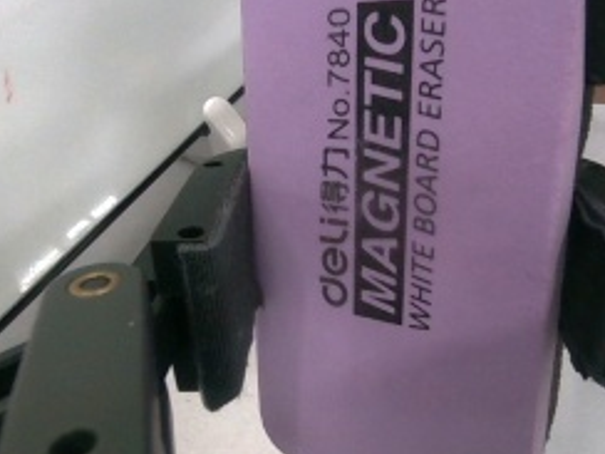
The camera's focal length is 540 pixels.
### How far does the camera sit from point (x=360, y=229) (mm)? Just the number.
93

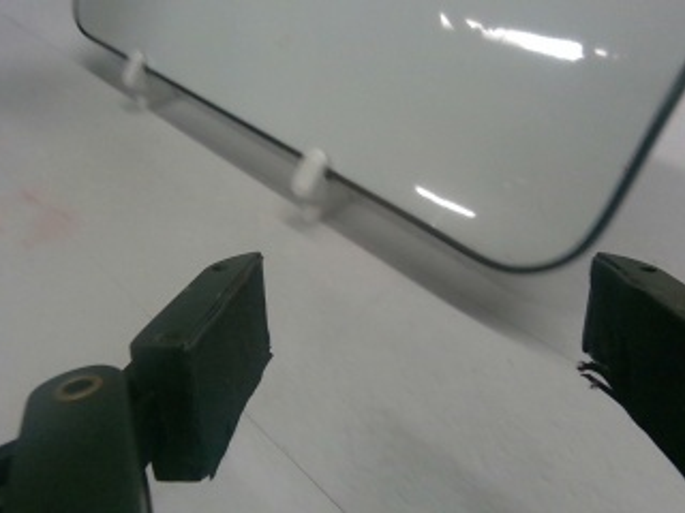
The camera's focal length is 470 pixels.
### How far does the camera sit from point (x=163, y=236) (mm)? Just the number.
234

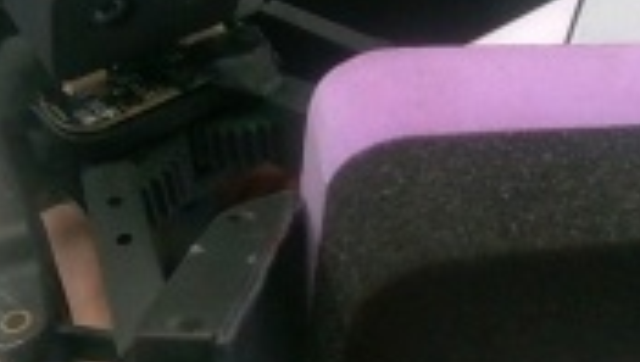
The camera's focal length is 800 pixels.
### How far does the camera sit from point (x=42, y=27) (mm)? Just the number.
152

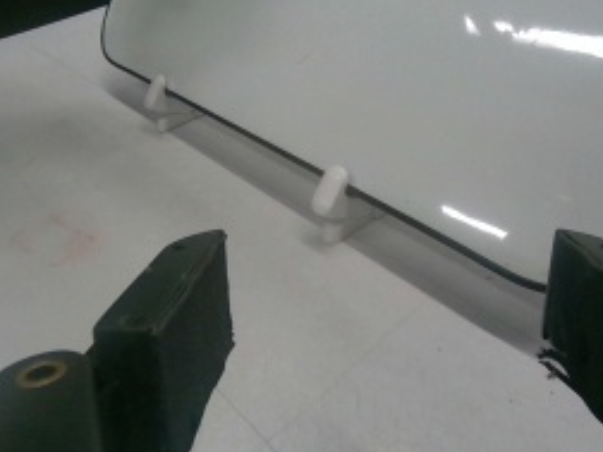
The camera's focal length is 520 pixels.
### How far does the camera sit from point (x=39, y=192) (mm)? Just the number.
317

